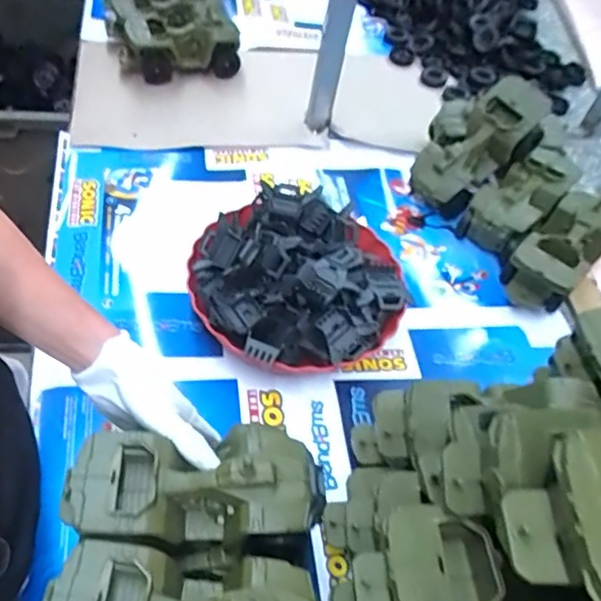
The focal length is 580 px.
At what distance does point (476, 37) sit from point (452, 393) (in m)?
0.815

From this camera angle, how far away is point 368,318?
0.644 meters

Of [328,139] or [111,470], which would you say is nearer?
[111,470]

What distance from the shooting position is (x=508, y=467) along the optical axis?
0.317 meters

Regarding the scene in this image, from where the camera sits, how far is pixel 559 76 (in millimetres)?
1115

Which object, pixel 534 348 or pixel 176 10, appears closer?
pixel 534 348

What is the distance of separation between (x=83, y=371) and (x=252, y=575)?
20.1 cm

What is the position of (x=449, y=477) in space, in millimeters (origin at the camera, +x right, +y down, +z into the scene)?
(87, 108, 347)

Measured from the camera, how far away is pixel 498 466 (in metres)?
0.320

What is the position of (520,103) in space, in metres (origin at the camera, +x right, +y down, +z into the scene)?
(0.265, -0.235, 0.789)

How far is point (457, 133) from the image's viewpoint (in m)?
0.860

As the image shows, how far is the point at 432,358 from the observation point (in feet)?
2.276

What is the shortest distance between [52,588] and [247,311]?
13.48 inches

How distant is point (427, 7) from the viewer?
3.727 feet

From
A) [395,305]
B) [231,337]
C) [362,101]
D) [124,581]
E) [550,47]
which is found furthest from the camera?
[550,47]

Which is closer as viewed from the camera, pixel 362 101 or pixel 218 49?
pixel 218 49

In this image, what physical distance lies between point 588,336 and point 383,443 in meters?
0.231

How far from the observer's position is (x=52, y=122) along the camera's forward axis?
91.5 centimetres

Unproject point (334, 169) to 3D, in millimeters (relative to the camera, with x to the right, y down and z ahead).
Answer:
(42, -179, 866)

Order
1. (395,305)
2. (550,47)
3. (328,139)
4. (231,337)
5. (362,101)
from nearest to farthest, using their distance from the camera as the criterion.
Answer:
(231,337) → (395,305) → (328,139) → (362,101) → (550,47)

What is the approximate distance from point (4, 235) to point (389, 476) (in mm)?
337

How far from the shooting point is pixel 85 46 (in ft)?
3.130

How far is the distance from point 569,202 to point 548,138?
0.384 feet
